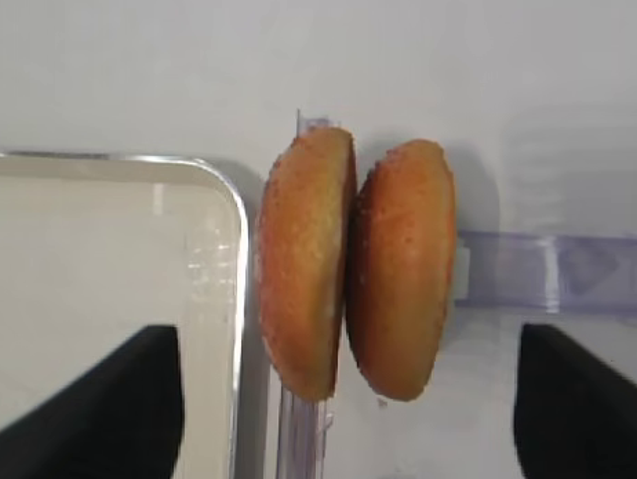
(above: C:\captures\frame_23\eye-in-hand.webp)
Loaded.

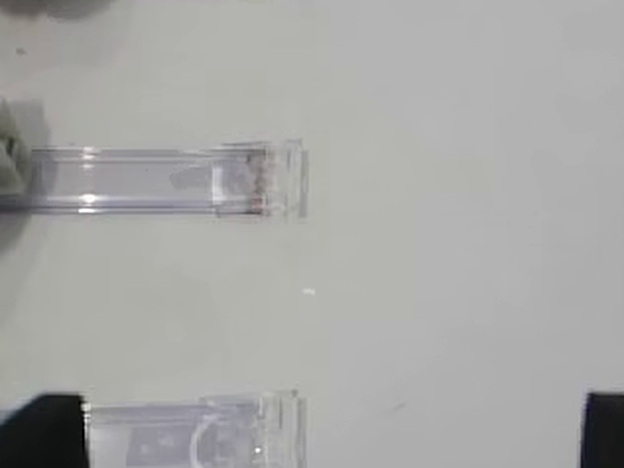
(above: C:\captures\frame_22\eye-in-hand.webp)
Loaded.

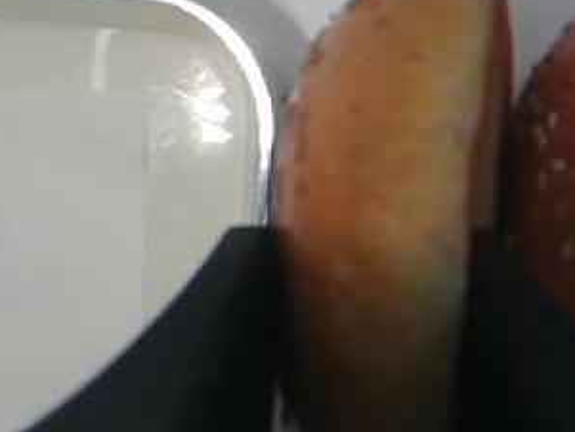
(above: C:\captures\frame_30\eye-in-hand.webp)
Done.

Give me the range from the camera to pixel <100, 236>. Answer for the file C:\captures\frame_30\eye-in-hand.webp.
Around 228mm.
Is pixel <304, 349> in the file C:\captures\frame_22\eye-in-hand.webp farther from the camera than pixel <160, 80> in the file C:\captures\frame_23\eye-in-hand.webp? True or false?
True.
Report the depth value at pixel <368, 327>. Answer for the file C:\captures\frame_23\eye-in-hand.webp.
Around 213mm.
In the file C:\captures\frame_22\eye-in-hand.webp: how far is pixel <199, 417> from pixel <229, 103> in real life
Around 162mm.
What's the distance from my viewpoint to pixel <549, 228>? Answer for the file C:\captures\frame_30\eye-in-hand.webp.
Around 128mm.
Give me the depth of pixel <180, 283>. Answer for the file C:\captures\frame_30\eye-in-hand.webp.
Around 227mm.
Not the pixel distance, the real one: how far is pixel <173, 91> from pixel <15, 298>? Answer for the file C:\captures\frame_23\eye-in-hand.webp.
Around 122mm.
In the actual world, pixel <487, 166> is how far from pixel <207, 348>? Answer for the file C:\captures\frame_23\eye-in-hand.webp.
Around 151mm.
